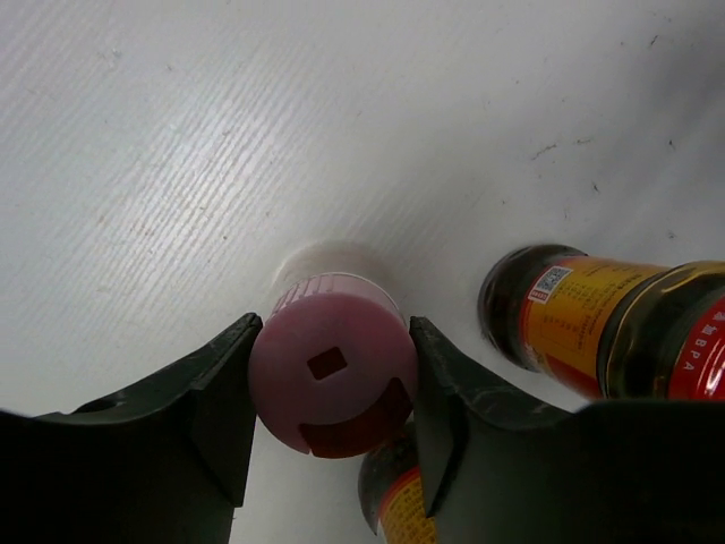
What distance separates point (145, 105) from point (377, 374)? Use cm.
The distance is about 16.9 centimeters.

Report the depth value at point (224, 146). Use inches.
I'd estimate 8.3 inches.

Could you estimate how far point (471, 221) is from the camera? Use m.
0.234 meters from the camera.

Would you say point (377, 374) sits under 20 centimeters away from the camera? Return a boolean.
true

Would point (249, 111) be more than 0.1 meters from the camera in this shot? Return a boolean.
true

